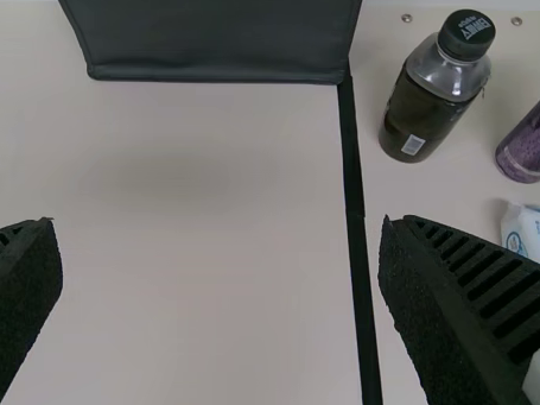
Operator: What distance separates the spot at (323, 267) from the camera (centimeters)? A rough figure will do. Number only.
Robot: 45
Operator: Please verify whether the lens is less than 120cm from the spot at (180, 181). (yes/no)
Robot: Yes
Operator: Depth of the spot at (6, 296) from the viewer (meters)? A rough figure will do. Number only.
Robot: 0.09
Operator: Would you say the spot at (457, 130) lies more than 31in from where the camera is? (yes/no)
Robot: No
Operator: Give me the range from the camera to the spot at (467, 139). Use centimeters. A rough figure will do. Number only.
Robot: 52
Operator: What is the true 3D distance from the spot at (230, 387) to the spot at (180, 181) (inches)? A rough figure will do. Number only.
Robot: 8
